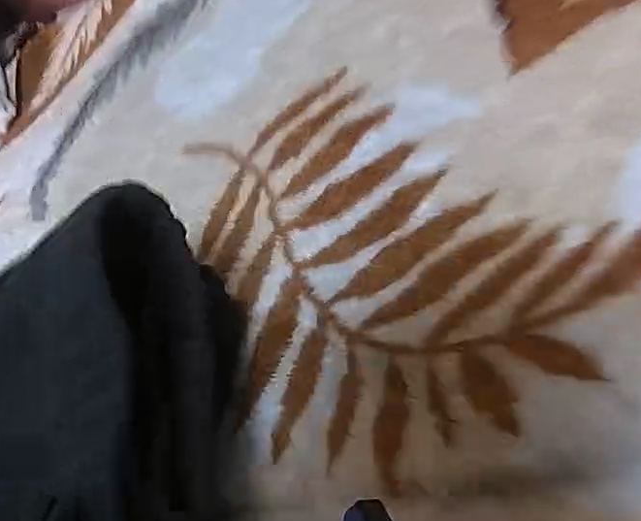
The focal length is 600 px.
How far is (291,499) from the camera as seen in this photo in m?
0.15

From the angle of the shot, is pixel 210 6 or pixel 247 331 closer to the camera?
pixel 247 331

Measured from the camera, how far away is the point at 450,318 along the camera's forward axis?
152 millimetres

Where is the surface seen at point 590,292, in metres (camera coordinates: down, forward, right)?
(0.005, 0.133, 0.065)

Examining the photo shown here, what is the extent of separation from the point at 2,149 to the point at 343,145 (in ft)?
1.11

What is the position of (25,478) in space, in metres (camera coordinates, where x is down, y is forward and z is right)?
(0.057, 0.136, -0.077)

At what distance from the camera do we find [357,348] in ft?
0.54

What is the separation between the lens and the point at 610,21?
0.16m

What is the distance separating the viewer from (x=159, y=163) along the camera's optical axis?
0.871ft

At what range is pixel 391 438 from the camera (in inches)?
5.74

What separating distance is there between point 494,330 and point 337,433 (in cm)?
5.0

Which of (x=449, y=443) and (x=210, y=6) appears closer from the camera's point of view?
(x=449, y=443)

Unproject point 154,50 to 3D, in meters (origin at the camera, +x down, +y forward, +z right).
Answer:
(-0.125, 0.326, -0.091)

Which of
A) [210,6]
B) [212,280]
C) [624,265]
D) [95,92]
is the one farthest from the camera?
[95,92]

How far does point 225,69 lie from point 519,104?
0.485ft

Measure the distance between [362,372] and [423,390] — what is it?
0.78 inches

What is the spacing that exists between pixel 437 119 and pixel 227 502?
0.13 meters

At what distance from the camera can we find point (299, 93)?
22.7cm

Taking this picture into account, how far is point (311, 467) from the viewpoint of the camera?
155 mm

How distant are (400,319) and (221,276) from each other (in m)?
0.08

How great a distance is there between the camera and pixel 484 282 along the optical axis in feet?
0.49

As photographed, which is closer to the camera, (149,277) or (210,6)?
(149,277)

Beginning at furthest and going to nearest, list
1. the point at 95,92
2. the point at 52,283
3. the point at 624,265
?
the point at 95,92, the point at 52,283, the point at 624,265
